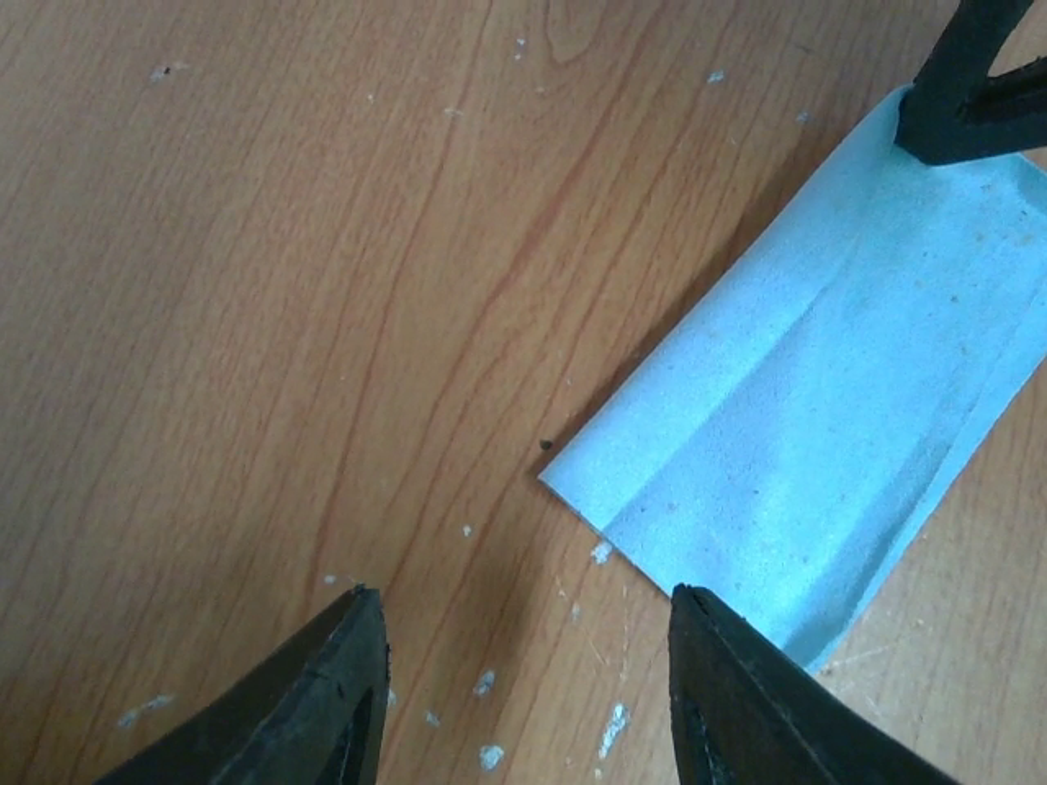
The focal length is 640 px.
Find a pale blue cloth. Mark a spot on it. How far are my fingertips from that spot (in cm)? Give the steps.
Where the fingertips would meet: at (527, 628), depth ≈ 9.5 cm
Pale blue cloth: at (769, 465), depth ≈ 13.3 cm
Forward = object depth - fingertip depth = 13.3 - 9.5 = 3.8 cm
Right of the fingertips ≈ 5.1 cm
Down from the fingertips ≈ -2.0 cm
Distance = √(forward² + right² + down²) = √(3.8² + 5.1² + (-2.0)²) = 6.7 cm
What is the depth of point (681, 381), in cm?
13.6
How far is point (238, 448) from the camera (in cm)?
13.1
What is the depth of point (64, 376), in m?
0.13
